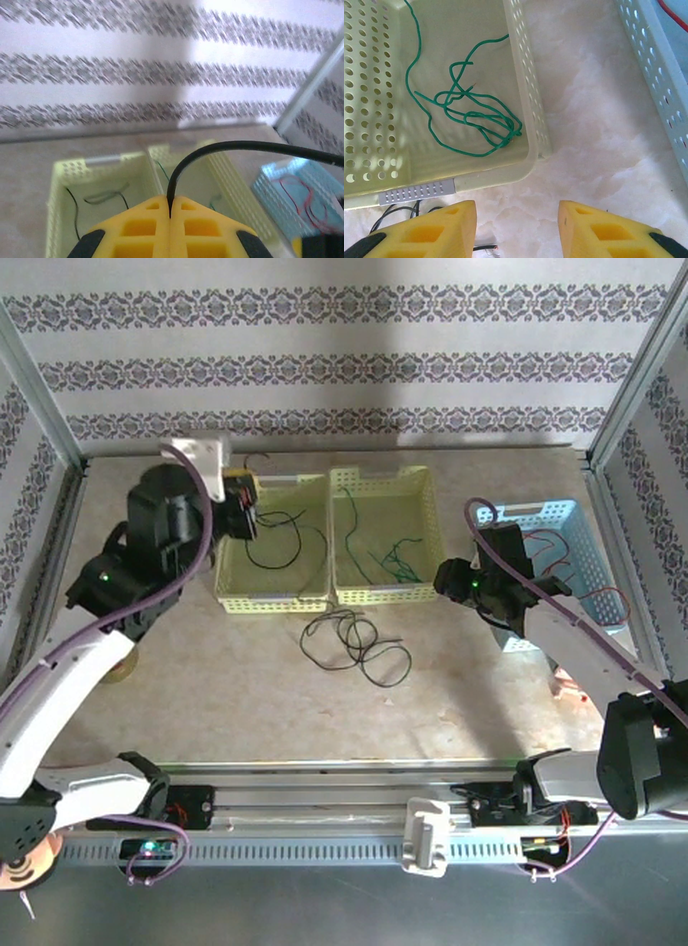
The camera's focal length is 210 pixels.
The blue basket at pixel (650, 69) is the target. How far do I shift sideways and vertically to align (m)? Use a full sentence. To line the gripper up with the blue basket at pixel (650, 69), it should move 0.098 metres to the right and 0.046 metres up.
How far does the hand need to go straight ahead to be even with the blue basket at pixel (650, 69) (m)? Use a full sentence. Projected onto the approach axis, the distance from the fingertips to the blue basket at pixel (650, 69) comes to 0.087 metres.
